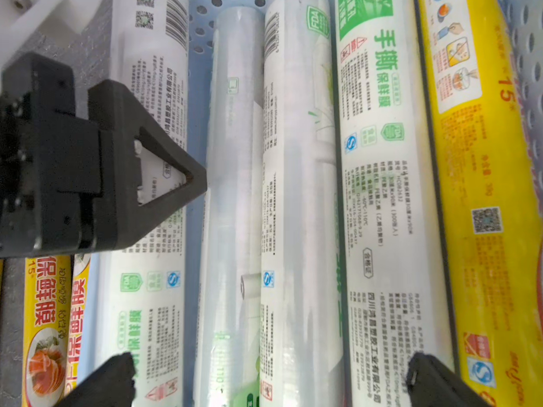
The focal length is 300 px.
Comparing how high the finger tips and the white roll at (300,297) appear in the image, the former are lower.
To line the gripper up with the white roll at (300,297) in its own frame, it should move 0.6 inches right and 0.8 inches down.
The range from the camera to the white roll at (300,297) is 6.1 inches.
